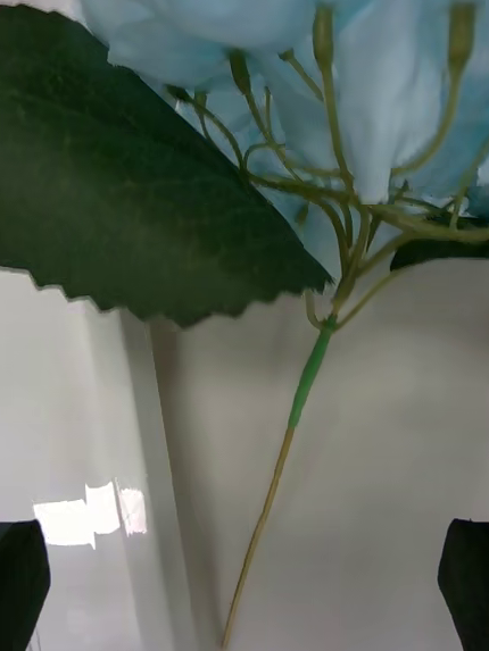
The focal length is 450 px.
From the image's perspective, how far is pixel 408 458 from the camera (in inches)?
7.95

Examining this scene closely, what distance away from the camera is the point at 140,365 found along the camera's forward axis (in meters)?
0.188

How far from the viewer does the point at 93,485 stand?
7.56 inches

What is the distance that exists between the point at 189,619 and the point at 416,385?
0.490 ft

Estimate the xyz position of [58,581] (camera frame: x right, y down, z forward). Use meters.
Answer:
(-0.082, 0.113, 0.199)

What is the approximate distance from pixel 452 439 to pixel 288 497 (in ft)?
0.257

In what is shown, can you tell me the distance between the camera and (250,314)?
0.619ft

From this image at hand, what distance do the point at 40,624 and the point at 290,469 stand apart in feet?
0.435

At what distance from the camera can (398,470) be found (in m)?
0.203

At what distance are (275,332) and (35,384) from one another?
10.2 cm

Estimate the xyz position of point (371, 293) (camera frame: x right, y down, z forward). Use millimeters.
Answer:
(53, -13, 187)

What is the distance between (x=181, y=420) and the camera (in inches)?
7.71

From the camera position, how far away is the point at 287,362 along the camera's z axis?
193mm

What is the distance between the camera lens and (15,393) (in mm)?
184

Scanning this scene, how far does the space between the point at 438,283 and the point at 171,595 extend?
0.591ft

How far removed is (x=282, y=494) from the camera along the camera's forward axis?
203 mm

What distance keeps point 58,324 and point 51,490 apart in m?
0.072

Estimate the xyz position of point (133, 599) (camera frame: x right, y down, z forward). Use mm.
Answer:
(-50, 123, 201)
